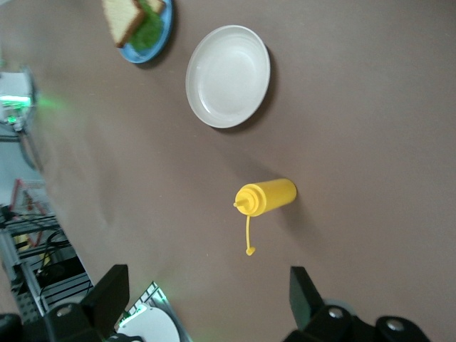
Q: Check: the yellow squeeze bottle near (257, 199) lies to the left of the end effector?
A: No.
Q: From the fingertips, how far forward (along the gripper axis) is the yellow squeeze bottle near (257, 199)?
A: 21.8 centimetres.
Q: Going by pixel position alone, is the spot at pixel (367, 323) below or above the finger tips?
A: Below.
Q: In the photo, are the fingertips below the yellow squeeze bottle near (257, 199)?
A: Yes.
